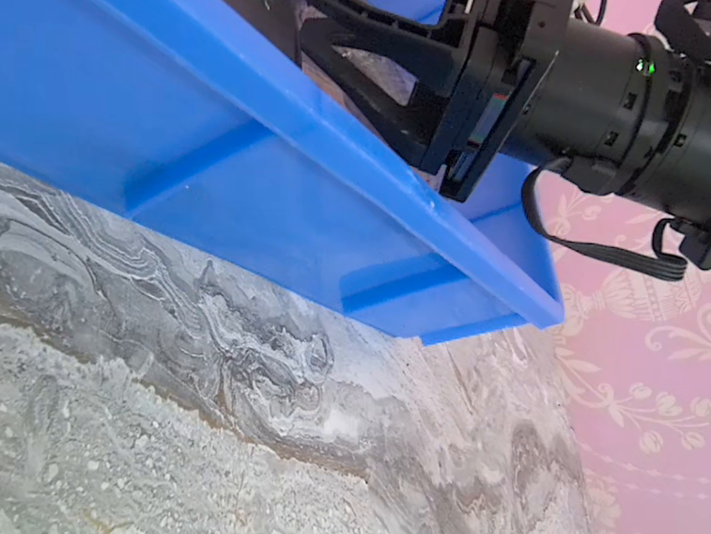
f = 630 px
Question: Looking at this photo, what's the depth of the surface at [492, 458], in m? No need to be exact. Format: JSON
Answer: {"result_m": 0.51}

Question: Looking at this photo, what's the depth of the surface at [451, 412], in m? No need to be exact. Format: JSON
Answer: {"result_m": 0.46}

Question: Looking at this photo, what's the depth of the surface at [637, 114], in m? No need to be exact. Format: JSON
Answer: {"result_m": 0.27}

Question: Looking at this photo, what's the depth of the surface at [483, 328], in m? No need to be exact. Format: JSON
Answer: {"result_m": 0.39}

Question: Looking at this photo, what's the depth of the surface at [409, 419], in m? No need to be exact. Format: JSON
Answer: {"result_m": 0.40}

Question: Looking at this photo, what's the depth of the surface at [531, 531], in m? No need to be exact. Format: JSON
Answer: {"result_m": 0.54}

